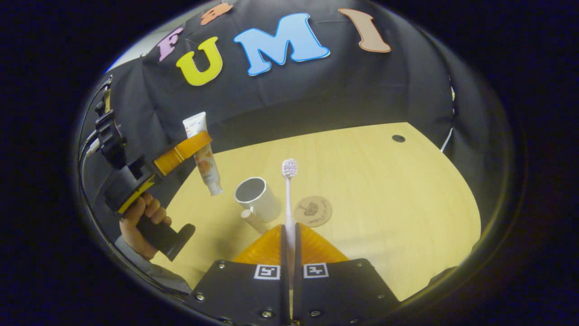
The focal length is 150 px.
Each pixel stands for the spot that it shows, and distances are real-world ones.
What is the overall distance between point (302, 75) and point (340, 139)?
0.33 m

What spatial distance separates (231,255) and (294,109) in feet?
2.00

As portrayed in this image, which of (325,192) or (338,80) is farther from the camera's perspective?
(338,80)

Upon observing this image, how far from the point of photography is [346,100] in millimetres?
493

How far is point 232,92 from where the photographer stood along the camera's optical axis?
0.55 m

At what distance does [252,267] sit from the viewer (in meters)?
0.06

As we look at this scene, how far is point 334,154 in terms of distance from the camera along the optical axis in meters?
0.47

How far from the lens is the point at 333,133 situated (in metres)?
0.59

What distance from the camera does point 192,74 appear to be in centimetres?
47.8

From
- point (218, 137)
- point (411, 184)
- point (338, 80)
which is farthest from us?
point (218, 137)

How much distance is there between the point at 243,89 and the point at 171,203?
0.67 meters

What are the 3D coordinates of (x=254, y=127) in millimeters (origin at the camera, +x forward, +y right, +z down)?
(657, -167, -215)

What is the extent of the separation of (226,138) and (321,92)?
0.54 m

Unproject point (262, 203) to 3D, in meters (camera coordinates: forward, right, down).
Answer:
(0.279, -0.055, 0.082)

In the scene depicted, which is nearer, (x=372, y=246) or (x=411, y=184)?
(x=372, y=246)

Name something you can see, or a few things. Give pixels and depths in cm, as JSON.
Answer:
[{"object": "handle", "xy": [255, 222], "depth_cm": 24.2}]

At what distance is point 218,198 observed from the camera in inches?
17.22

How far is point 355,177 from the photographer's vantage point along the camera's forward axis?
37.0 cm
